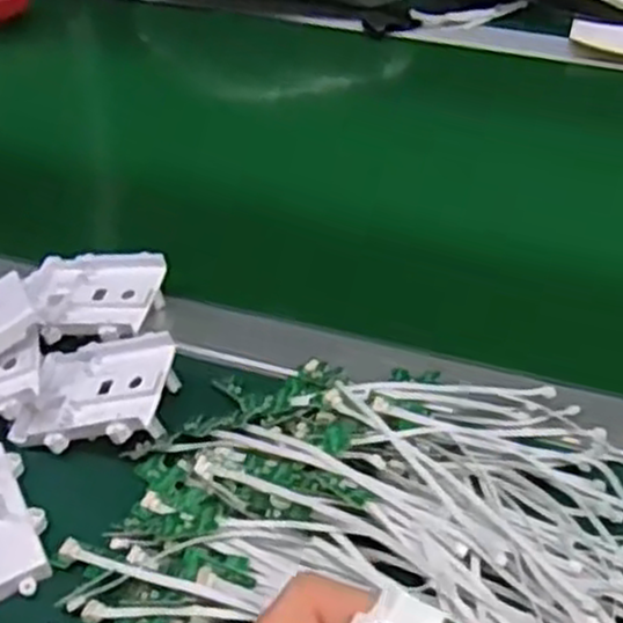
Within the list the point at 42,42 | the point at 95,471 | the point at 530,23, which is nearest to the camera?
the point at 95,471

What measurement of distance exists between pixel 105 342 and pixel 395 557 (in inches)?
8.10

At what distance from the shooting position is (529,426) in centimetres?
49.7

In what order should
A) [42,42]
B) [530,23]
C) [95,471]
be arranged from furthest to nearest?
[42,42]
[530,23]
[95,471]

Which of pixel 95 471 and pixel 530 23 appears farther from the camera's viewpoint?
pixel 530 23

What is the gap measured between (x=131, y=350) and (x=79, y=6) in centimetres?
55.4

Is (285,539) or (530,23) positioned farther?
(530,23)

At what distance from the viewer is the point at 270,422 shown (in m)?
0.484

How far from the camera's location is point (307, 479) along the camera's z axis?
1.448ft

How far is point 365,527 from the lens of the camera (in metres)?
0.425

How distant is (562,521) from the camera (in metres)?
0.448

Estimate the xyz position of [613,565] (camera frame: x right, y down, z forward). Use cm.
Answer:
(14.1, 11.8, 42.8)

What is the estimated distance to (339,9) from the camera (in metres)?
0.858

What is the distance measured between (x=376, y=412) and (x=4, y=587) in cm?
19.6

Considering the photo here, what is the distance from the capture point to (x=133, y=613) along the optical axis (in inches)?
16.27

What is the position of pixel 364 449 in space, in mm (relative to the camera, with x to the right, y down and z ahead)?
(26, 68, 448)

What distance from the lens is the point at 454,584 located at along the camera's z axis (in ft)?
1.331

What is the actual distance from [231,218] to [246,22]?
241mm

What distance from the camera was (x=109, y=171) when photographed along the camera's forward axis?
1.057m

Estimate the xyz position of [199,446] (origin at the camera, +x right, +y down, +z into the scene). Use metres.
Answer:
(-0.058, 0.070, 0.474)

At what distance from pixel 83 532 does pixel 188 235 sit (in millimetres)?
650

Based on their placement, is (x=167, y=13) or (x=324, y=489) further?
(x=167, y=13)

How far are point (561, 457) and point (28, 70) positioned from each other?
77.3 cm
